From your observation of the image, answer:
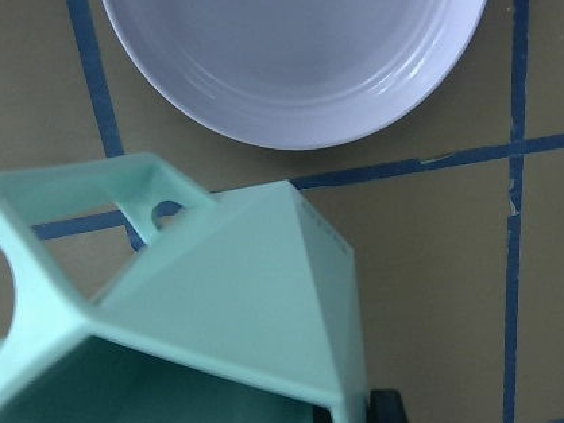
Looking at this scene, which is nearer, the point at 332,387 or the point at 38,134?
the point at 332,387

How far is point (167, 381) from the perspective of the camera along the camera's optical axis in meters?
0.204

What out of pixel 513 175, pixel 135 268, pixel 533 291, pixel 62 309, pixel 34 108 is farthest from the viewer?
pixel 533 291

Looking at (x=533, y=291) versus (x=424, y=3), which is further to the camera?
(x=533, y=291)

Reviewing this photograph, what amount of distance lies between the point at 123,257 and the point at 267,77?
5.47 inches

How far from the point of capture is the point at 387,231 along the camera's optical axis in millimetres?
402

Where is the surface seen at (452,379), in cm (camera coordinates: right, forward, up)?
(12.6, 46.0, -12.4)

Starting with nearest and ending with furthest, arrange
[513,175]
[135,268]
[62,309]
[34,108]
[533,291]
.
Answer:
[62,309] < [135,268] < [34,108] < [513,175] < [533,291]

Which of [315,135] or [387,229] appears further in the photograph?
[387,229]

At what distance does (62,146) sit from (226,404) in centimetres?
20.5

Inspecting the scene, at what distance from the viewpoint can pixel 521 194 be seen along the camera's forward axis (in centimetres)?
40.7

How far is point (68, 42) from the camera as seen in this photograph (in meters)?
0.328

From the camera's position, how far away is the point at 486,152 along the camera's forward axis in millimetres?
391

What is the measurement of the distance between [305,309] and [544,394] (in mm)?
400

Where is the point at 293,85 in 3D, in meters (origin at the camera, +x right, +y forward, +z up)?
(0.006, 0.348, 0.070)

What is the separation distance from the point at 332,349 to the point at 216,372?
0.115 ft

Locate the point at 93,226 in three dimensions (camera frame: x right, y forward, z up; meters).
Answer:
(-0.110, 0.370, -0.009)

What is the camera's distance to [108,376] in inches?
7.28

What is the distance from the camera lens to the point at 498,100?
0.378 metres

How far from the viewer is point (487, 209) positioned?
40.8 cm

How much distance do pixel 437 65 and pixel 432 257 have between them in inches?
5.34

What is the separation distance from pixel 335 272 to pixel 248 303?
0.082m

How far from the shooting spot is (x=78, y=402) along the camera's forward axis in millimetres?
171
